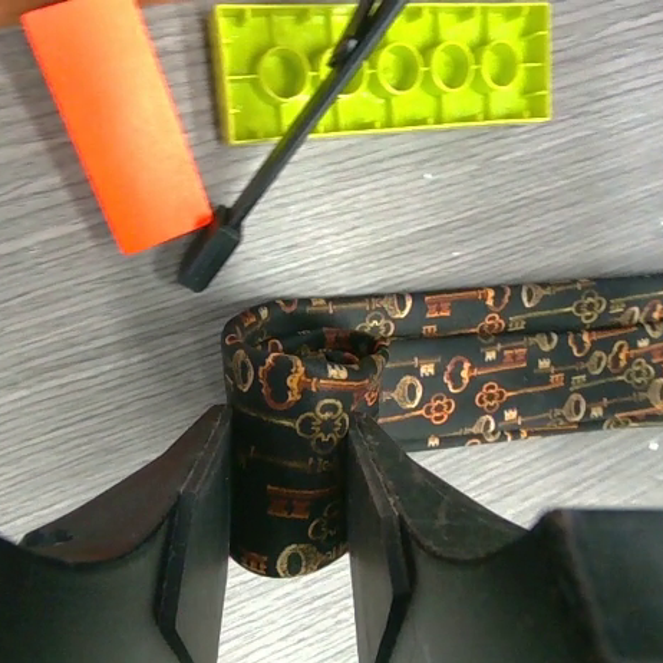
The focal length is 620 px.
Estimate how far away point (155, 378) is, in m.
0.171
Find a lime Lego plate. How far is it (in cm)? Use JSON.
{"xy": [455, 72], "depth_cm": 17.3}
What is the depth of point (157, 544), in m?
0.068
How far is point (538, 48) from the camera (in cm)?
17.6
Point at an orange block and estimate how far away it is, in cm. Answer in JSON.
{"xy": [88, 35], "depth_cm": 13.2}
